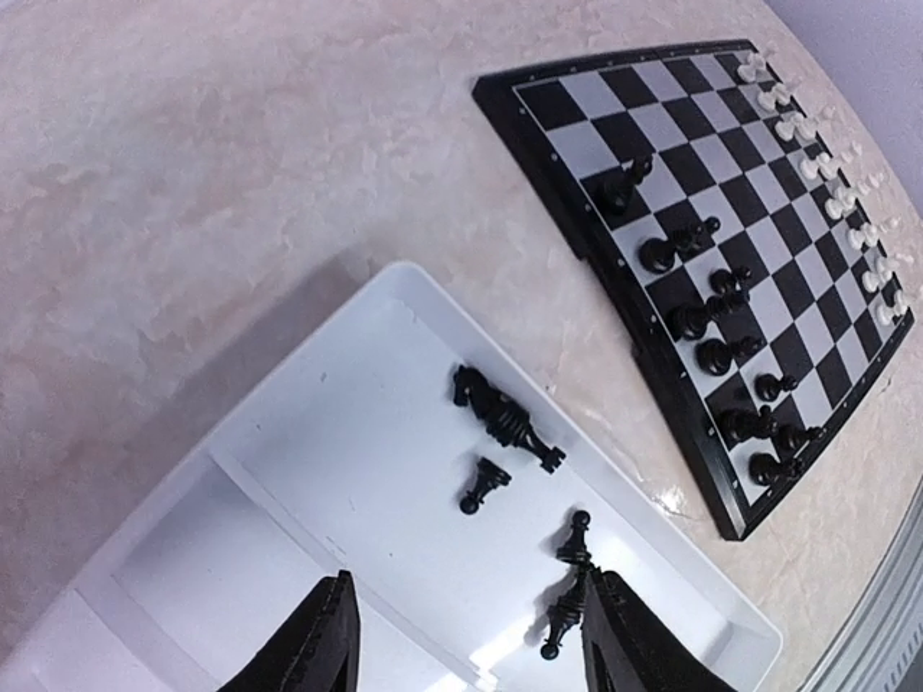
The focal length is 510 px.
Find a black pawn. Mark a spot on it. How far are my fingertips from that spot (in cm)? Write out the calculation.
Where the fingertips would meet: at (469, 599), depth ≈ 9.4 cm
Black pawn: at (492, 476), depth ≈ 20.4 cm
Forward = object depth - fingertip depth = 20.4 - 9.4 = 11.0 cm
Right of the fingertips ≈ 1.1 cm
Down from the fingertips ≈ 0.2 cm
Straight-line distance = √(forward² + right² + down²) = √(11.0² + 1.1² + 0.2²) = 11.1 cm
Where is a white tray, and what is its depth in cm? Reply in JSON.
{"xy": [338, 469], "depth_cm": 20.0}
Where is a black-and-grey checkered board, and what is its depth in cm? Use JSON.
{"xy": [579, 118], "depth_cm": 25.6}
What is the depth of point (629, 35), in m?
0.314
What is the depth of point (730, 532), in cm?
22.9
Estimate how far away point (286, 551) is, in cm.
18.6
